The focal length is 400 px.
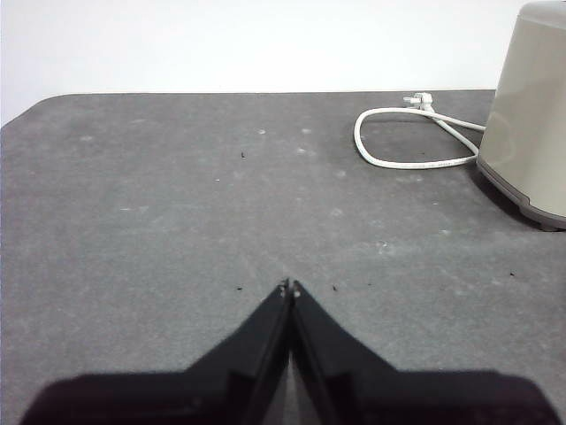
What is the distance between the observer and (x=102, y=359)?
0.839 ft

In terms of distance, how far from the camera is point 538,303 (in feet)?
0.983

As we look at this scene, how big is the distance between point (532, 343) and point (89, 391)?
294 millimetres

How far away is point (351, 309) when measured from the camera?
29.3cm

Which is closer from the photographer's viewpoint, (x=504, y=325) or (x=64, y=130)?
(x=504, y=325)

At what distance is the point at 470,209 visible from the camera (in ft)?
1.346

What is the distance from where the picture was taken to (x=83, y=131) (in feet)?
1.896

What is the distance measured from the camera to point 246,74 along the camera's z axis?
0.747m

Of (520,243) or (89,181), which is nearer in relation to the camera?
(520,243)

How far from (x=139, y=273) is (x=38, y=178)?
22.8 cm

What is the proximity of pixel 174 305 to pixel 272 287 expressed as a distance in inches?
2.90

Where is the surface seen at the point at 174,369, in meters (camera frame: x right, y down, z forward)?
(-0.071, 0.097, 0.250)

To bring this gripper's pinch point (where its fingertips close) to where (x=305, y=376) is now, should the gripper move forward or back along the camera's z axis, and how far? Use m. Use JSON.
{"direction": "back", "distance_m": 0.037}

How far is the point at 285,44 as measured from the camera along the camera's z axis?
2.380 ft

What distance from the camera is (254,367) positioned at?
0.261 feet

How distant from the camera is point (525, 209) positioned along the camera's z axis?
1.241ft

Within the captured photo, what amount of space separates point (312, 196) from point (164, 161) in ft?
0.646

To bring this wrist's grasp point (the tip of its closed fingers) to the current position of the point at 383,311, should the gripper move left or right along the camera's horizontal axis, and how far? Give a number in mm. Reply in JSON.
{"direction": "right", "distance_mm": 68}

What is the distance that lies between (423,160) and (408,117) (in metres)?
0.161

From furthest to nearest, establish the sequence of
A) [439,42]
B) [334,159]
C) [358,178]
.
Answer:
[439,42]
[334,159]
[358,178]

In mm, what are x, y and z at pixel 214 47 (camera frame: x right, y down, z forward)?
(-133, -294, 716)

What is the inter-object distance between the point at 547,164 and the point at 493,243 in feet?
0.270

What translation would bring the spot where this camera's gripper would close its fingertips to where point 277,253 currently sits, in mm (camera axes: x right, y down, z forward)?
(-10, 8, 214)

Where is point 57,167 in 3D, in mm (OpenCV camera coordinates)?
(-275, -54, 479)

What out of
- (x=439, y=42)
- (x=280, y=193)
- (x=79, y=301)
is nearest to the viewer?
(x=79, y=301)

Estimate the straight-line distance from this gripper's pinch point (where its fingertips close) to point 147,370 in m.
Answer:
0.162

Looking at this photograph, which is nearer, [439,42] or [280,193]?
[280,193]
